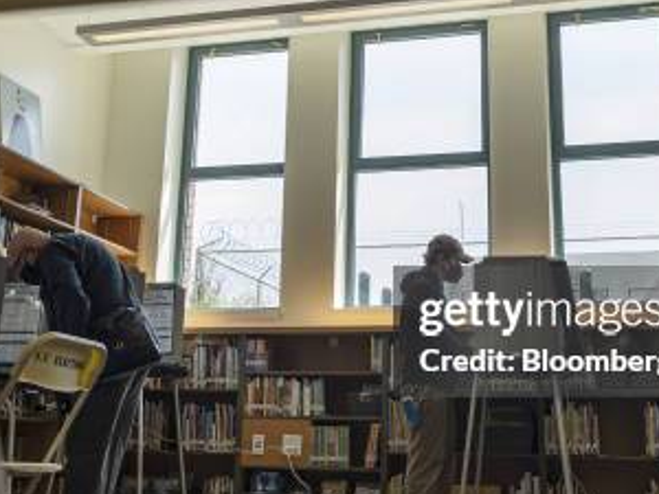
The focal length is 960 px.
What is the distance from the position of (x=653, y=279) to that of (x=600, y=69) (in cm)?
174

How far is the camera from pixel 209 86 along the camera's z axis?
832cm

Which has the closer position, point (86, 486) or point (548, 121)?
point (86, 486)

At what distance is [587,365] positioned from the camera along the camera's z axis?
6.26 m

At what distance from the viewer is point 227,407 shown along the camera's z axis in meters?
7.14

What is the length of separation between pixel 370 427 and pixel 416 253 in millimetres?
1418

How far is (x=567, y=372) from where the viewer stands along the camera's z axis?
5.65 meters

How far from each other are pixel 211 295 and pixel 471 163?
7.59 ft

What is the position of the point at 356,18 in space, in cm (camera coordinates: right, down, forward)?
(22, -180, 750)

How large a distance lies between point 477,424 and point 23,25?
4.35 meters

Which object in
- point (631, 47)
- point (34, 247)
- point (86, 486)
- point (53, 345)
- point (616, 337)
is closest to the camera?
point (53, 345)

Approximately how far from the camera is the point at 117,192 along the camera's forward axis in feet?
26.1

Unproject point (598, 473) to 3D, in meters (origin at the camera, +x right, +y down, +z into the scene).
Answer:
(1.80, 1.51, 6.69)

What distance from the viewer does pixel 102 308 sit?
4183mm

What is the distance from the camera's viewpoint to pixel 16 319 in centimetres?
490

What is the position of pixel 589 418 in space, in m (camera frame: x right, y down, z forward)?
(1.73, 1.14, 6.62)

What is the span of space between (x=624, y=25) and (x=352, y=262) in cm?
288

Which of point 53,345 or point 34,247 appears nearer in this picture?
point 53,345

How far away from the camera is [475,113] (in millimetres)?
7669

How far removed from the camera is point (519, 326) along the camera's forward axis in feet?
17.7

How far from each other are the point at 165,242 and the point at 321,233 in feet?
4.51

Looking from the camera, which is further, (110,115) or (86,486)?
(110,115)

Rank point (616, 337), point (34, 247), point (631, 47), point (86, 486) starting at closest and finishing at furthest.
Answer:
1. point (86, 486)
2. point (34, 247)
3. point (616, 337)
4. point (631, 47)
